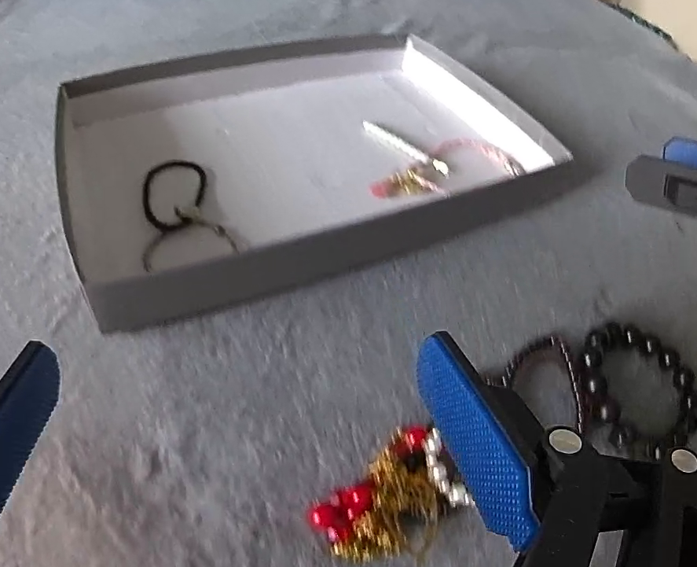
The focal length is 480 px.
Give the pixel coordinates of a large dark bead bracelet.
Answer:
(641, 398)

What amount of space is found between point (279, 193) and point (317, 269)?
7.1cm

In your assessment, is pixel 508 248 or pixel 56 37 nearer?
pixel 508 248

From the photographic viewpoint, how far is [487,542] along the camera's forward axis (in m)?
0.166

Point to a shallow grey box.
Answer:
(240, 288)

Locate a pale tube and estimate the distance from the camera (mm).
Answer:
(393,141), 321 mm

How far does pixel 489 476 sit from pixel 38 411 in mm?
93

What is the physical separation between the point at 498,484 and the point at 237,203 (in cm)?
21.8

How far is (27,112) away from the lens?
11.42 inches

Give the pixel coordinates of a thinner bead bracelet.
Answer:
(543,374)

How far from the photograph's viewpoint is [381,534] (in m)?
0.159

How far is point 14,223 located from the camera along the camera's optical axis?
0.221m

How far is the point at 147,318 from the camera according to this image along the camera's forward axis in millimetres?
194

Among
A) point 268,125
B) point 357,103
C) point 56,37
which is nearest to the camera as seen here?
point 268,125

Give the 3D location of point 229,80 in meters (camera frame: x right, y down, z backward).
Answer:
(-0.084, -0.149, -0.326)

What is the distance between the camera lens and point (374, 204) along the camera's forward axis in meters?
0.278

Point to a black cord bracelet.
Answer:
[177,205]

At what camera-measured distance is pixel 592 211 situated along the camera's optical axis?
0.315m

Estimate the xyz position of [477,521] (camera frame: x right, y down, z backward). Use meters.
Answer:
(0.055, 0.094, -0.171)

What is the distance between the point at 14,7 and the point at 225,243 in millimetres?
505

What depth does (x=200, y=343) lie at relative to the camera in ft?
0.665

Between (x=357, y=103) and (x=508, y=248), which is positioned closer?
(x=508, y=248)
